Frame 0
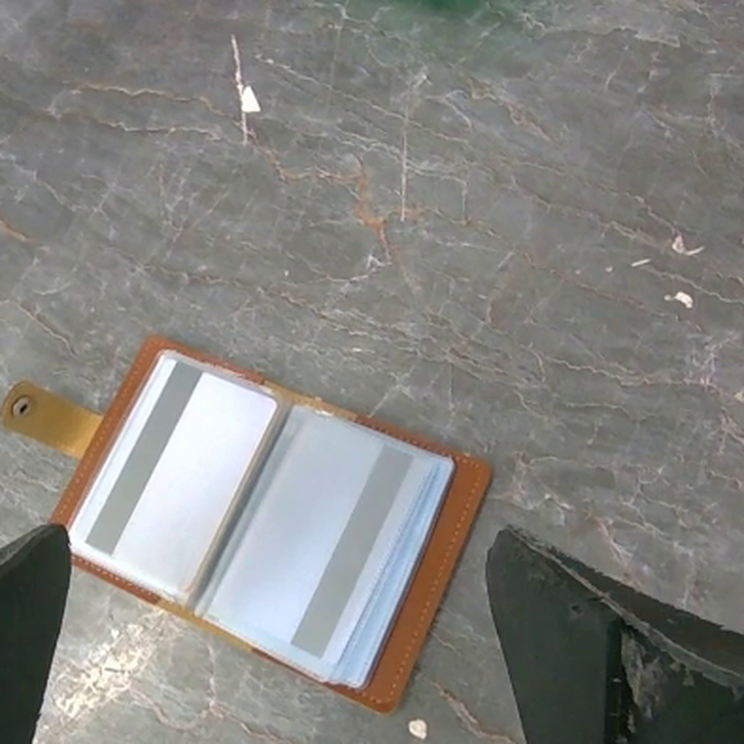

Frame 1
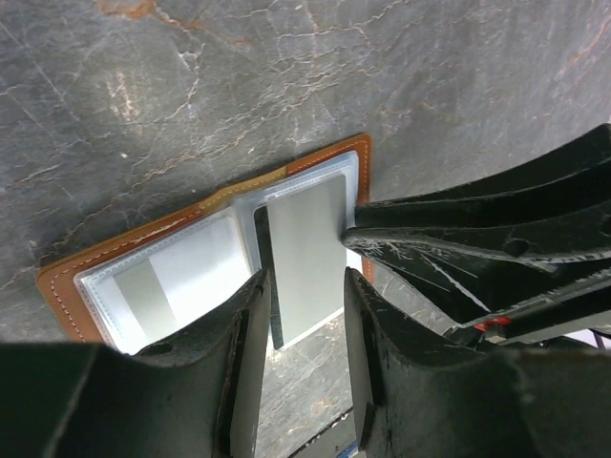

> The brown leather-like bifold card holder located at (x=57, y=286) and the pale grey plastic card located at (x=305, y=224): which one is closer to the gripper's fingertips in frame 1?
pale grey plastic card
